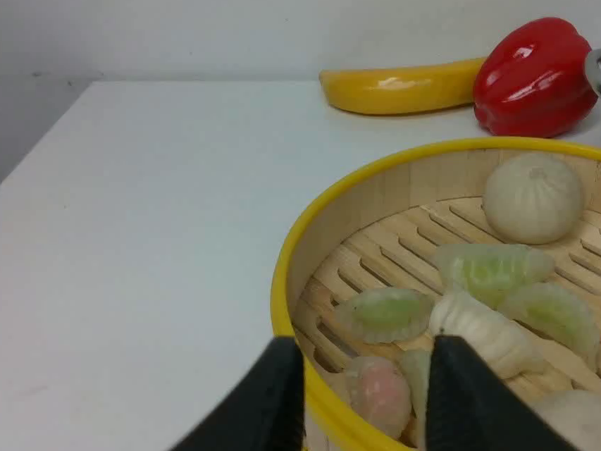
**Is point [573, 205] farther from the camera than point [47, 193], or is it the other way around?**
point [47, 193]

**Identify whichever of point [52, 97] and point [366, 103] lies farther from the camera.**
point [52, 97]

**How far is point [372, 371] from me, looking through this camera?**
10.1 inches

**please estimate depth for point [587, 174]**
13.7 inches

**Find the distance between point [587, 174] and point [366, 103].**
7.6 inches

**Estimate how far from the lens point [176, 82] is.**
22.7 inches

**Distance of point [52, 97] relative to point [176, 82]?**
5.0 inches

